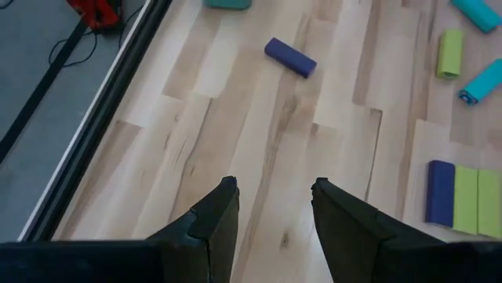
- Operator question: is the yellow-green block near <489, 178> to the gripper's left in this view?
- no
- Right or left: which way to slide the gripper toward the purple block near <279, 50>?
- Confirmed: right.
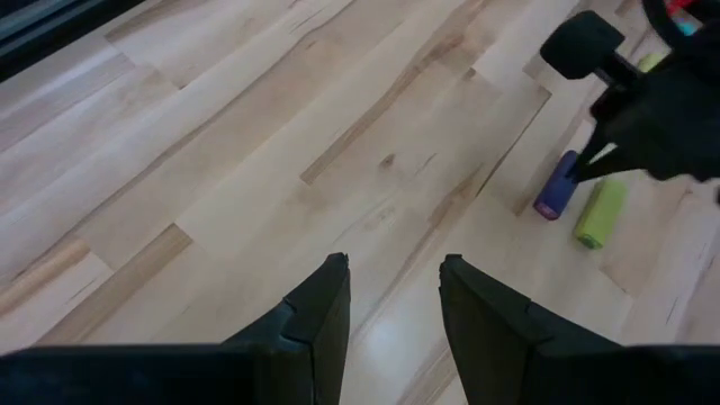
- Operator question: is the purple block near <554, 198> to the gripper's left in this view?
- no
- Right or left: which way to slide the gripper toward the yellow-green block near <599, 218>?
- Confirmed: right.
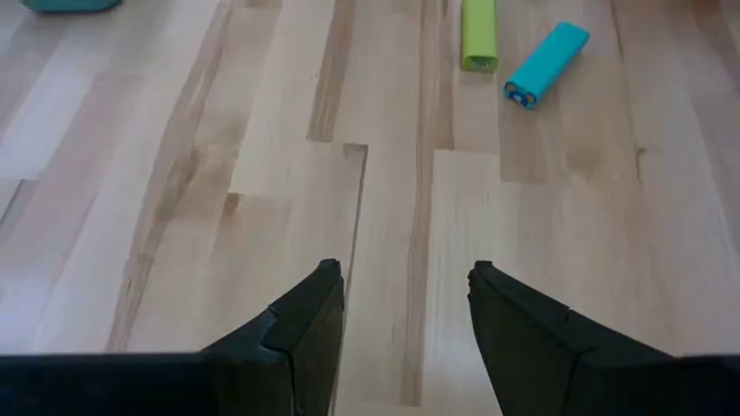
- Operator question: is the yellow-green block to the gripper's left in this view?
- no
